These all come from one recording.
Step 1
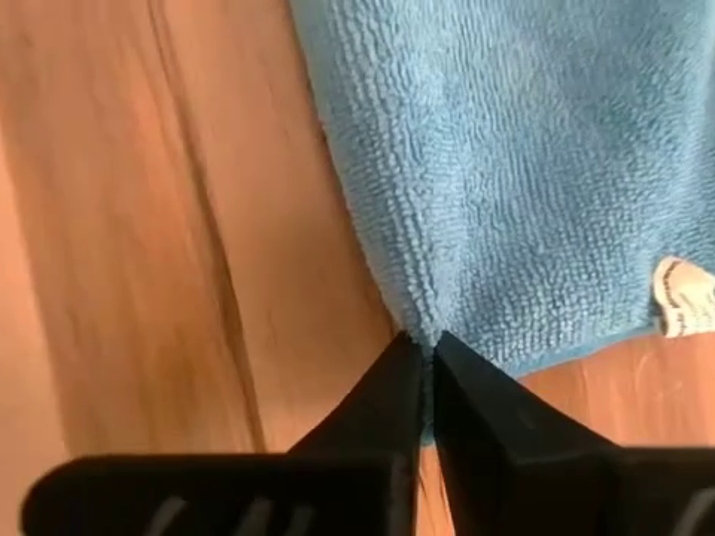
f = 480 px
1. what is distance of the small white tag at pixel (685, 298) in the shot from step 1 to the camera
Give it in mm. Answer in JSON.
{"value_mm": 128}
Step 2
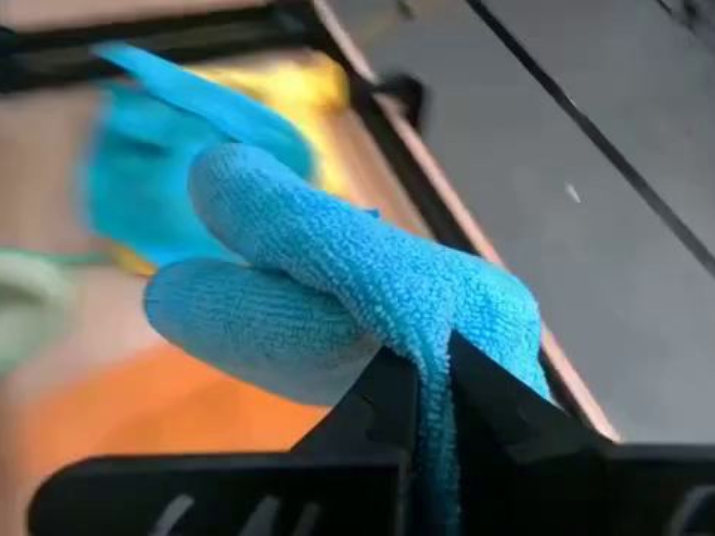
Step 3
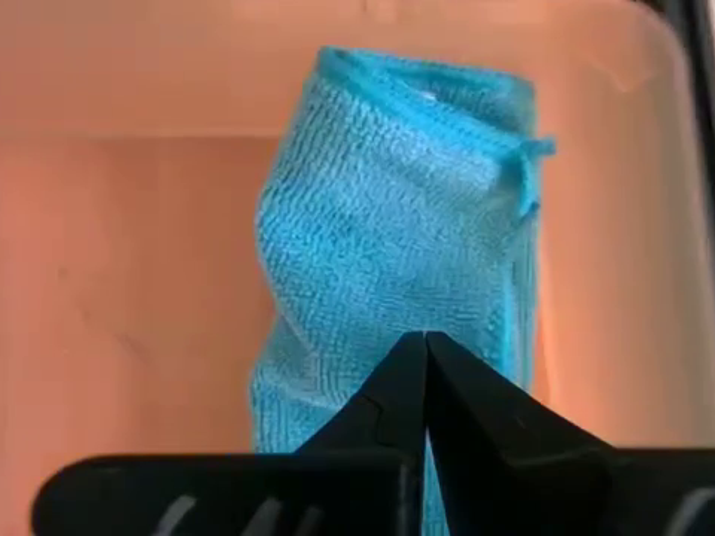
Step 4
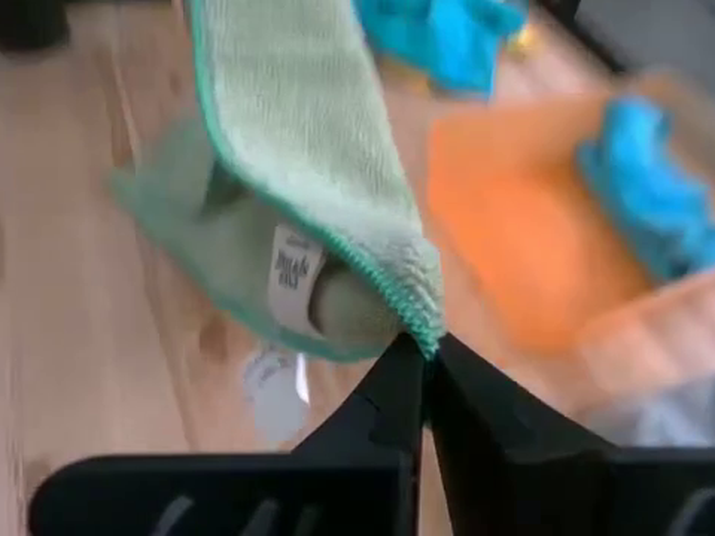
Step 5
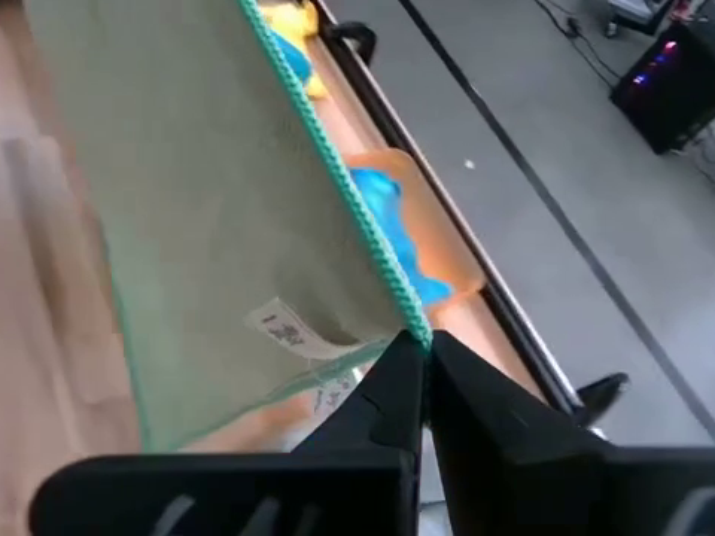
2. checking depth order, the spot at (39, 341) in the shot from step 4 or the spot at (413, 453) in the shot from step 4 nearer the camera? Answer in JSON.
{"value": "spot at (413, 453) in the shot from step 4"}
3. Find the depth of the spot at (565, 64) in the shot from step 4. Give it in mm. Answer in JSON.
{"value_mm": 538}
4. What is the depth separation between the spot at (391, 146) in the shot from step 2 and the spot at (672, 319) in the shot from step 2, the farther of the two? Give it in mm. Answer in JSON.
{"value_mm": 1043}
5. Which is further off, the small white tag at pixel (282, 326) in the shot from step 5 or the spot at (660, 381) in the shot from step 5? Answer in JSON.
{"value": "spot at (660, 381) in the shot from step 5"}
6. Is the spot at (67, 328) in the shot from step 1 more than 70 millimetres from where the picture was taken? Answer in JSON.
{"value": true}
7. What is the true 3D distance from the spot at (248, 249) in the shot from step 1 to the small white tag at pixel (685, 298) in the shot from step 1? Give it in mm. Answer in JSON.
{"value_mm": 118}
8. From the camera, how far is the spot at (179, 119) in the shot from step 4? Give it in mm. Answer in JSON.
{"value_mm": 433}
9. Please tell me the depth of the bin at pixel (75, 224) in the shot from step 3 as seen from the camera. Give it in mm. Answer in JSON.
{"value_mm": 159}
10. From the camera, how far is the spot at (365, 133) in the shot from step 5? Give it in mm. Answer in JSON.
{"value_mm": 638}
